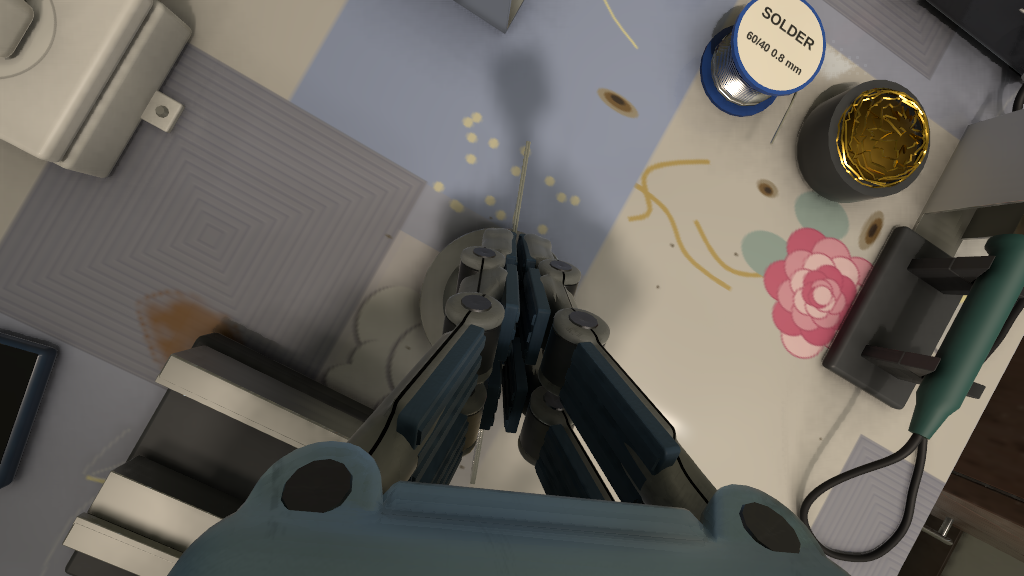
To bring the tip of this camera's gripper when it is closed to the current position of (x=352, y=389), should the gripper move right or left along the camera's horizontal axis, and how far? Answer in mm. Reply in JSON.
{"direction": "left", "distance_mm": 85}

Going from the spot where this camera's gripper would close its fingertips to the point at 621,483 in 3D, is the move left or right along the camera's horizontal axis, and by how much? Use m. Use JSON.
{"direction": "right", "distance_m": 0.023}

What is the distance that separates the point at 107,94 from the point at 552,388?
23.0cm

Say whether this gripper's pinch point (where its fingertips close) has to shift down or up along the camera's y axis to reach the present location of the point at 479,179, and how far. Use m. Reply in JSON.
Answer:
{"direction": "up", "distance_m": 0.065}

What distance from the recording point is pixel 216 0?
0.187m

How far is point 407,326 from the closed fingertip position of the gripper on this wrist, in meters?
0.080

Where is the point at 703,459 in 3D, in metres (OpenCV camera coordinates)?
(0.116, 0.104, 0.227)

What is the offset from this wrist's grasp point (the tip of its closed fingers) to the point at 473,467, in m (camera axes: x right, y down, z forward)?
(-0.016, 0.077, 0.023)

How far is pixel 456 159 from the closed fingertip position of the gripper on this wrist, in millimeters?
98

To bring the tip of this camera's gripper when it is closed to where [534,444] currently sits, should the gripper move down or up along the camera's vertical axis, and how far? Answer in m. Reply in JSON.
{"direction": "down", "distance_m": 0.040}

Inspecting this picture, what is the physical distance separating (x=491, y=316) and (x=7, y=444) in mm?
259

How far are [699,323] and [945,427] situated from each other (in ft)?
0.615

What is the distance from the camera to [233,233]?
19.2cm

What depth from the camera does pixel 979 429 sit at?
1.074ft

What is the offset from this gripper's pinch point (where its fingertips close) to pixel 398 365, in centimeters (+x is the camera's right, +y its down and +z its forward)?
(-6.0, 3.7, 5.6)

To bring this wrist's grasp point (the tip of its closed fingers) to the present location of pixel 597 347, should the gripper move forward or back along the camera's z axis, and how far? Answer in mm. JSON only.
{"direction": "back", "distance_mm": 59}

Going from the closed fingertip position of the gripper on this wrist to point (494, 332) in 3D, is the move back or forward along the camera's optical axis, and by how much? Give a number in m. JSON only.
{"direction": "back", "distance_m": 0.057}

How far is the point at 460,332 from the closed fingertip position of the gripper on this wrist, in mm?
66

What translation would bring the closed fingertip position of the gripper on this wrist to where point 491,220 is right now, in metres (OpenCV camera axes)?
(-0.010, -0.043, 0.058)

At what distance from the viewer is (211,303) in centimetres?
19.3
